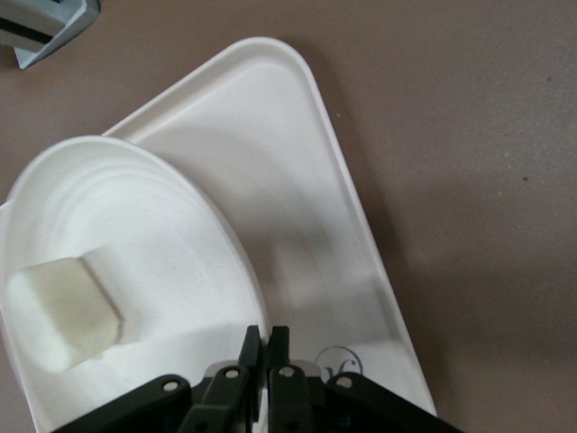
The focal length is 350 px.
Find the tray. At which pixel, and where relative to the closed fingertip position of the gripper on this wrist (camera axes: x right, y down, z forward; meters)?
[306, 180], offset (0.019, -0.078, 0.005)

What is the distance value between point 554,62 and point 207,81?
6.08 inches

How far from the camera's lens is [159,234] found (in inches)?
7.38

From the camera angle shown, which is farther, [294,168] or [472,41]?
[294,168]

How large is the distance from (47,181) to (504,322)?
0.767 feet

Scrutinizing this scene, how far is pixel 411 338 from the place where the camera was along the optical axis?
160mm

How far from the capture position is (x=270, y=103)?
0.574ft

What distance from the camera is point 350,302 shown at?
0.546 feet

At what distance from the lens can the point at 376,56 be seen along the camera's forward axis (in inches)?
6.05

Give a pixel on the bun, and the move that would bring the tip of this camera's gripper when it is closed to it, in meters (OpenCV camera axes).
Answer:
(64,311), offset (-0.119, -0.006, 0.034)

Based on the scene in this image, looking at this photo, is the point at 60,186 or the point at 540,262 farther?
the point at 60,186

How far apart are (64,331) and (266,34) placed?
7.61 inches

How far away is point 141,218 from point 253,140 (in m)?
0.074

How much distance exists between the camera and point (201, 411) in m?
0.090

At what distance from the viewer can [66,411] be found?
214mm

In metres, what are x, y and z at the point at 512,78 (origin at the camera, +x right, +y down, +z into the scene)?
(0.086, -0.054, 0.134)

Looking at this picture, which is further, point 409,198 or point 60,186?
point 60,186

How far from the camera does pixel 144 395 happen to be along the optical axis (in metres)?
0.104

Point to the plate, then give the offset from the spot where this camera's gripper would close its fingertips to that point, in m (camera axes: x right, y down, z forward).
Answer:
[136, 208], offset (-0.072, -0.065, 0.023)

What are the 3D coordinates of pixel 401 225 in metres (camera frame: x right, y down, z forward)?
(0.050, 0.003, 0.156)
